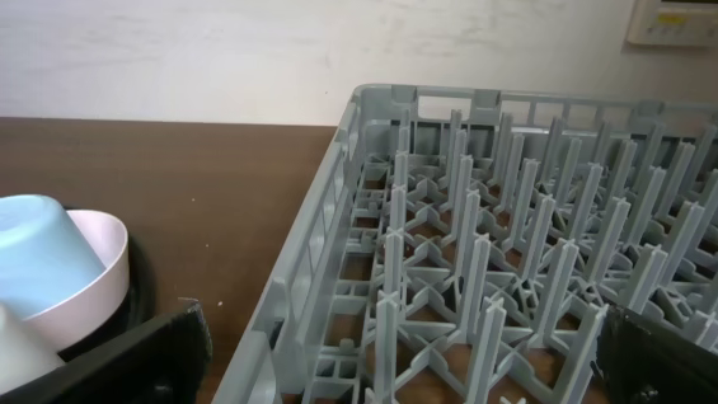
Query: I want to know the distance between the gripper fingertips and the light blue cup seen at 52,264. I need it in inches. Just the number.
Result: 11.2
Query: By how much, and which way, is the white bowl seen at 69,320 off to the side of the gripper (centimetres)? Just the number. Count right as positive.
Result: -22.1
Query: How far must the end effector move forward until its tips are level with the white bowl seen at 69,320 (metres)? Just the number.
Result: 0.131
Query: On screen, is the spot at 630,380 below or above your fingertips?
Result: below
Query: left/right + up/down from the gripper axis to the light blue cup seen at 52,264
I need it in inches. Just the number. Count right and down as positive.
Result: -9.0, 3.6
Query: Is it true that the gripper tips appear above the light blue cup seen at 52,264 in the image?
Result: no
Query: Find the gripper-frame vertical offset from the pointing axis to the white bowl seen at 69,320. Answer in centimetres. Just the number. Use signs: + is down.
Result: 12.9
